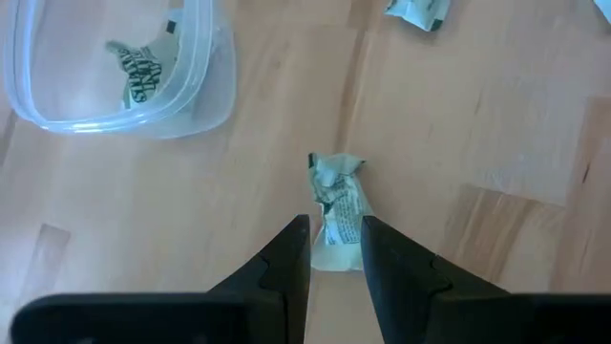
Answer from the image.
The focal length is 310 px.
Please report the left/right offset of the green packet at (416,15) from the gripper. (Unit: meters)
Right 0.040 m.
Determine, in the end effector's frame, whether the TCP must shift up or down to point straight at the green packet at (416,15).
Up.
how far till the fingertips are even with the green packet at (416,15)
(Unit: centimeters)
6.4 cm.
